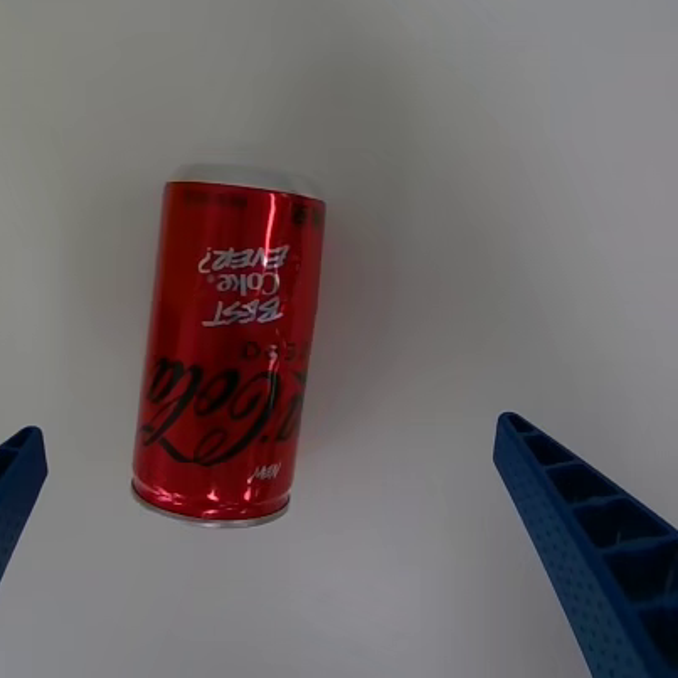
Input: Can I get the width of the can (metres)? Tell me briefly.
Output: Just about 0.049m.
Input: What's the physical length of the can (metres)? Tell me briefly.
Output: That's around 0.120m.
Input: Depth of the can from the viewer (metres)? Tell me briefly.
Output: About 0.190m from the camera.
